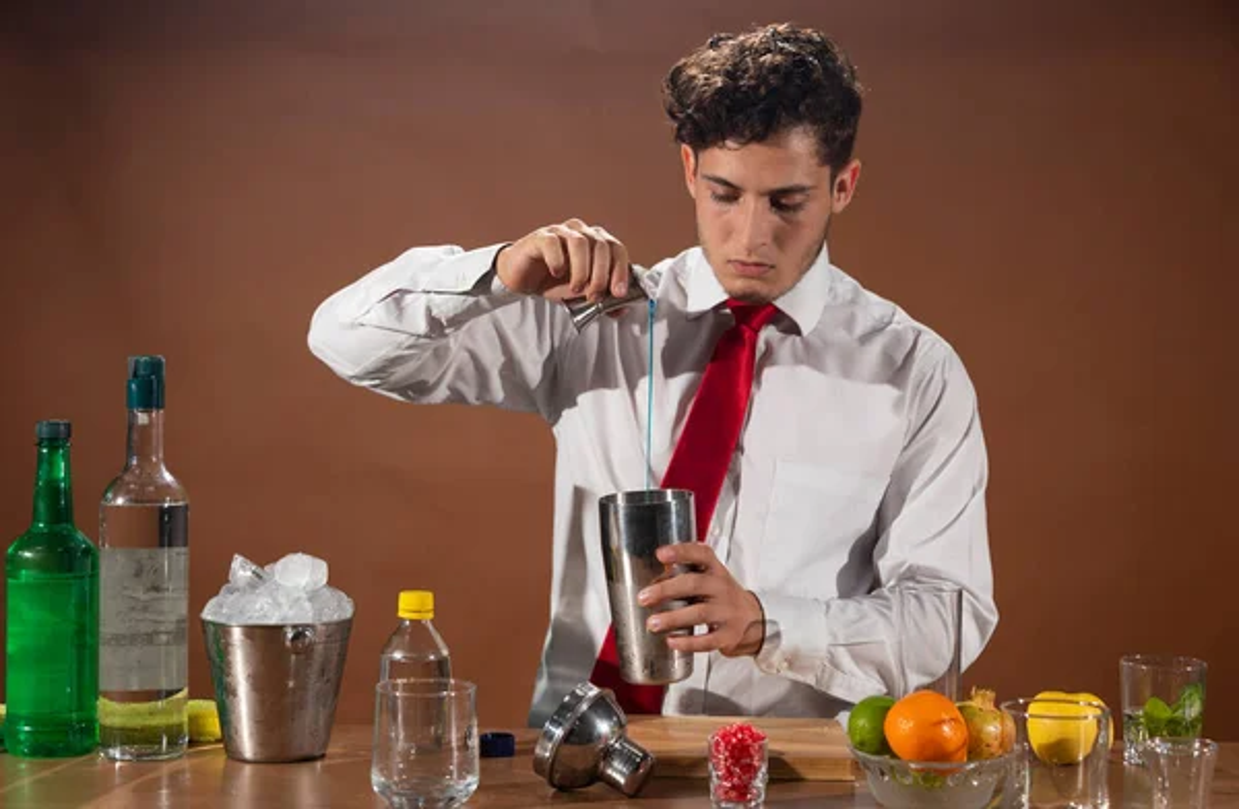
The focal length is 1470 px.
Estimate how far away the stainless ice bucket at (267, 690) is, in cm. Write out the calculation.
Edge pixels: (202, 625), (352, 625)
True size ≈ 17.4 cm
Size in pixels = 352 - 202 = 150 px
Distance = focal length * true size / size in pixels = 1470 * 17.4 / 150 = 170.5 cm
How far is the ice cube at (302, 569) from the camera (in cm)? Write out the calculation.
Edge pixels: (270, 567), (328, 575)
True size ≈ 6.9 cm
Size in pixels = sqrt((328 - 270)^2 + (575 - 567)^2) = 59 px
Distance = focal length * true size / size in pixels = 1470 * 6.9 / 59 = 171.9 cm
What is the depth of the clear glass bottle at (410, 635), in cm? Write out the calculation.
Edge pixels: (415, 589), (415, 679)
True size ≈ 11.5 cm
Size in pixels = 679 - 589 = 90 px
Distance = focal length * true size / size in pixels = 1470 * 11.5 / 90 = 187.8 cm
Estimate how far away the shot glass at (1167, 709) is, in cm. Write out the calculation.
Edge pixels: (1139, 654), (1139, 763)
True size ≈ 13.0 cm
Size in pixels = 763 - 654 = 109 px
Distance = focal length * true size / size in pixels = 1470 * 13.0 / 109 = 175.3 cm
